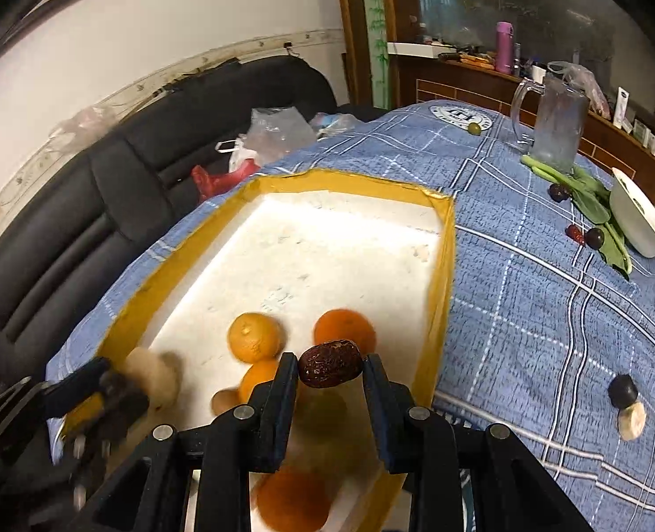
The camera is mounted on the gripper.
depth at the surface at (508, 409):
0.120 metres
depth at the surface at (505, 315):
0.163 metres
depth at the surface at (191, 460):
0.057 metres
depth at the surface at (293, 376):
0.100 metres
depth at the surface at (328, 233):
0.234 metres
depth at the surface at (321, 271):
0.207 metres
